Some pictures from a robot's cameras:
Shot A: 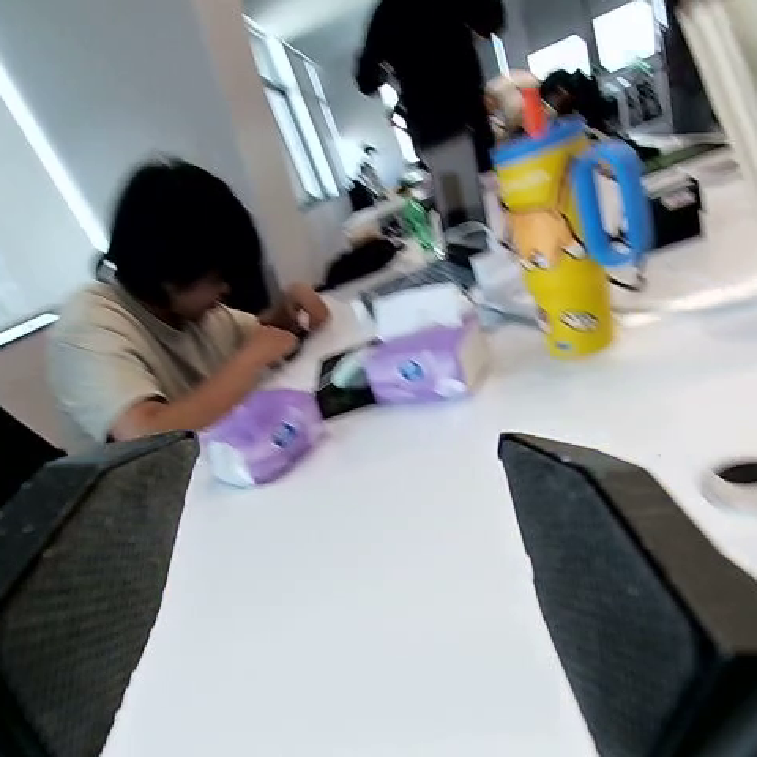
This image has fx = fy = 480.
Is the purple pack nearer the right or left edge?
left
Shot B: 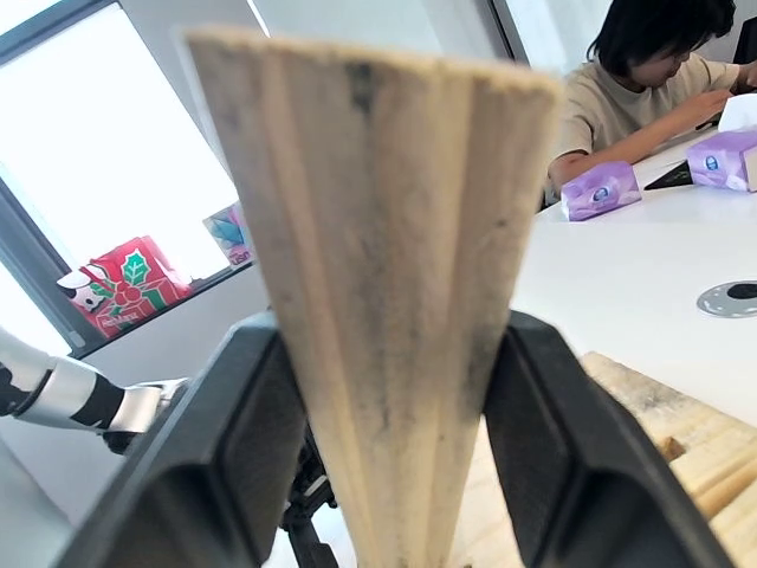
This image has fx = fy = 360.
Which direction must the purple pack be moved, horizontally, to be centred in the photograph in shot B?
left
